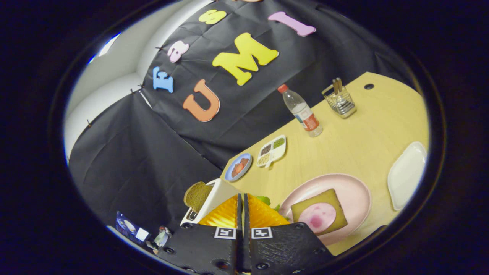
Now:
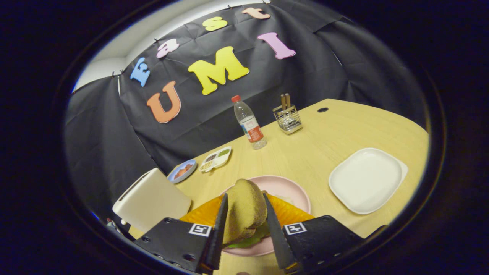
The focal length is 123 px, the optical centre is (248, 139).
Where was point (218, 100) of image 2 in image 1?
[257, 87]
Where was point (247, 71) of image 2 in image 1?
[276, 53]
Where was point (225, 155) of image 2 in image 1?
[282, 146]
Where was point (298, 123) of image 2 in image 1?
[351, 105]
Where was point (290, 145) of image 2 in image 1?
[348, 131]
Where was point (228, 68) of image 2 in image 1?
[255, 54]
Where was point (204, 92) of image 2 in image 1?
[239, 83]
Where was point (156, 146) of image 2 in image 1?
[204, 144]
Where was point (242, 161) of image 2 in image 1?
[302, 151]
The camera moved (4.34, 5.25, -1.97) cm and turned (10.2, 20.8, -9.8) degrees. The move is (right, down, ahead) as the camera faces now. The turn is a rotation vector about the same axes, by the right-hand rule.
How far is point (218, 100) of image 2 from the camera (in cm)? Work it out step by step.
In image 1: (257, 87)
Lens distortion: too large to triangulate
Depth by eye ≈ 77.4 cm
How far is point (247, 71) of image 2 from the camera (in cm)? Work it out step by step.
In image 1: (276, 53)
Lens distortion: too large to triangulate
Depth by eye ≈ 69.5 cm
